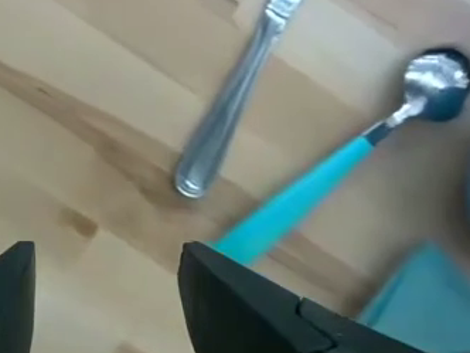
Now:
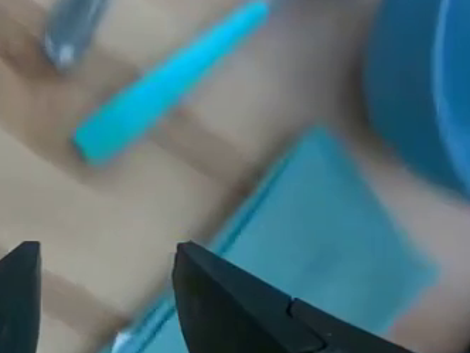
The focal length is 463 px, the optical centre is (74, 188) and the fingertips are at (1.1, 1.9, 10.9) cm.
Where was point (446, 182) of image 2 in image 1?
out of view
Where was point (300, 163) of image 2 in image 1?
[412, 276]
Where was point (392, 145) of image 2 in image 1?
out of view
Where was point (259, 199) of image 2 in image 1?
[376, 312]
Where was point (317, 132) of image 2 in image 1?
[426, 249]
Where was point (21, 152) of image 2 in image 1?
[156, 270]
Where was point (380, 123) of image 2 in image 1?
out of view
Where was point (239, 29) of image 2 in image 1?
[348, 160]
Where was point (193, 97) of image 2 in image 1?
[307, 221]
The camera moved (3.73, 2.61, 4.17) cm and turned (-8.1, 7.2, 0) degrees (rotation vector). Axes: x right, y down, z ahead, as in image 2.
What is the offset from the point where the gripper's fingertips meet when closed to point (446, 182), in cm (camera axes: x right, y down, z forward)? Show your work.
Match in image 1: out of view, so can't triangulate
Depth by eye ≈ 19.0 cm
Right of the camera ≈ 15.5 cm
Down from the camera ≈ -0.3 cm
From the fingertips = (right, down, depth) − fingertips = (15.5, -0.3, 19.0) − (1.1, 1.9, 10.9) = (14.4, -2.2, 8.1) cm
Between the fingers? no
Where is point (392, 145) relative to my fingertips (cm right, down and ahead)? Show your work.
Match in image 1: out of view, so can't triangulate
Depth by eye ≈ 21.3 cm
Right of the camera ≈ 14.8 cm
Down from the camera ≈ -2.0 cm
From the fingertips = (right, down, depth) − fingertips = (14.8, -2.0, 21.3) − (1.1, 1.9, 10.9) = (13.7, -3.9, 10.4) cm
Between the fingers? no
